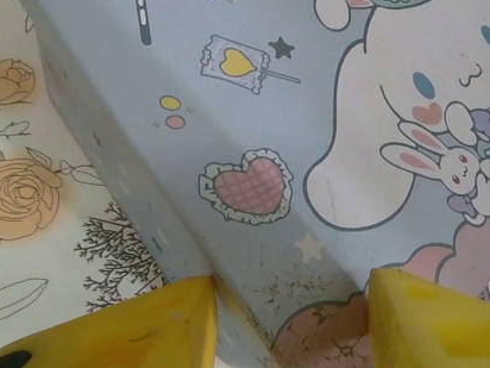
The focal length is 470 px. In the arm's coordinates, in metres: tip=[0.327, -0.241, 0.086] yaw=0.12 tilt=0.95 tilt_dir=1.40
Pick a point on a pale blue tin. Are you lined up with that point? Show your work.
Pale blue tin: at (292, 55)
Where the gripper would land if lowered straight down: (292, 296)
Gap right in the image: about -0.002 m
Gap up in the image: about 0.053 m
Image right, in the arm's axes = (cos(yaw), sin(yaw)) = (cos(0.12), sin(0.12)) = (0.993, 0.120)
Image up, in the arm's axes = (-sin(yaw), cos(yaw)) = (-0.120, 0.993)
Move = gap right * image right + gap up * image up = -0.002 * (0.993, 0.120) + 0.053 * (-0.120, 0.993) = (-0.008, 0.052) m
Goal = tip + move = (0.327, -0.241) + (-0.008, 0.052) = (0.319, -0.189) m
Distance to move = sqrt((-0.008)^2 + 0.052^2) = 0.053 m
Lined up (within 0.02 m)? 0.053 >= 0.02, so no
